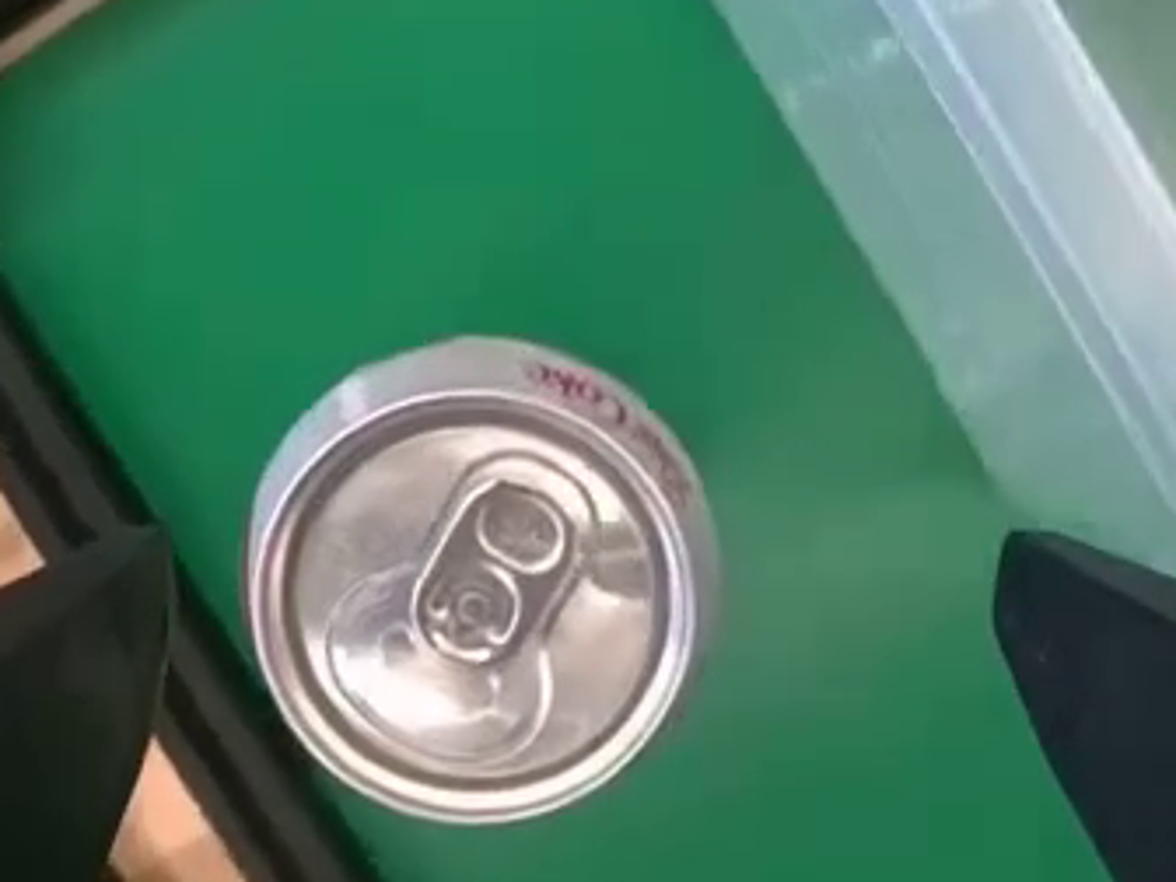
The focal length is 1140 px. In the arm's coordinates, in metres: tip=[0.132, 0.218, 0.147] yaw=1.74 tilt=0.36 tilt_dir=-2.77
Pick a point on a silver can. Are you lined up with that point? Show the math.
Silver can: pixel (484, 565)
Spot straight below the gripper: (591, 531)
Gap right in the image ≈ -0.014 m
Gap up in the image ≈ -0.004 m
Image right, in the arm's axes = (cos(yaw), sin(yaw)) = (cos(1.74), sin(1.74)) = (-0.168, 0.986)
Image up, in the arm's axes = (-sin(yaw), cos(yaw)) = (-0.986, -0.168)
Move = gap right × image right + gap up × image up = -0.014 × (-0.168, 0.986) + (-0.004) × (-0.986, -0.168) = (0.006, -0.013) m
Target = tip + move = (0.132, 0.218) + (0.006, -0.013) = (0.138, 0.205) m
Length of the move = √(0.006² + (-0.013)²) = 0.014 m
Lined up (within 0.02 m)? 0.014 < 0.02, so yes
